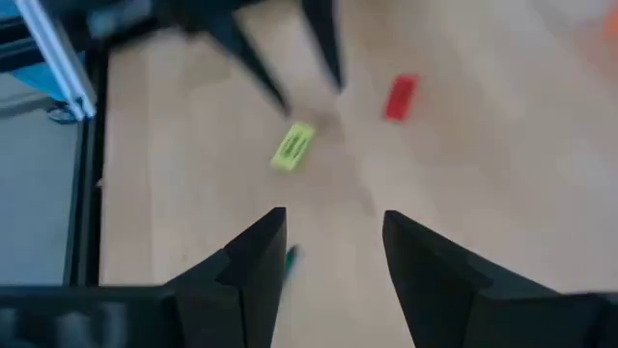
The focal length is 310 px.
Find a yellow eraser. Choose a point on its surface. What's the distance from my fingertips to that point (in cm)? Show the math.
Where the fingertips would meet: at (338, 227), depth ~ 10.9 cm
Yellow eraser: at (292, 145), depth ~ 28.8 cm
Ahead = object depth - fingertip depth = 28.8 - 10.9 = 17.9 cm
Right of the fingertips ~ -2.5 cm
Down from the fingertips ~ -4.4 cm
Distance = sqrt(ahead**2 + right**2 + down**2) = sqrt(17.9**2 + (-2.5)**2 + (-4.4)**2) = 18.6 cm
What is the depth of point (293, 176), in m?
0.276
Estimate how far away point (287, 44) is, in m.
0.346
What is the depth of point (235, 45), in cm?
15.8
